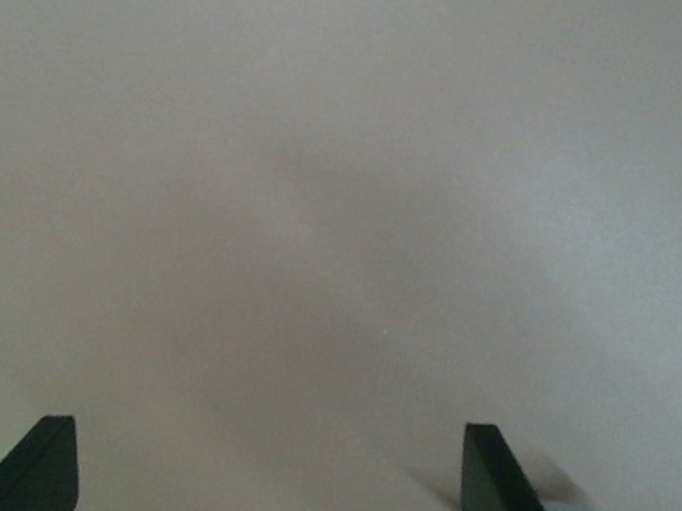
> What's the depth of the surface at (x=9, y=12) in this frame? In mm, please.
Approx. 513 mm.
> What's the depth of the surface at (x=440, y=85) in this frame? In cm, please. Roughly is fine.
Approx. 54 cm.
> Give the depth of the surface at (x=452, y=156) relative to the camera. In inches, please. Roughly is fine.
Approx. 22 in.
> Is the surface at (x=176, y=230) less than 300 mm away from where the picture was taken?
No.
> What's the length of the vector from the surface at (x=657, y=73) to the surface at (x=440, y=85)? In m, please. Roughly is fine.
Approx. 0.18 m.
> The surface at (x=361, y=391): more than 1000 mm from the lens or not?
No.
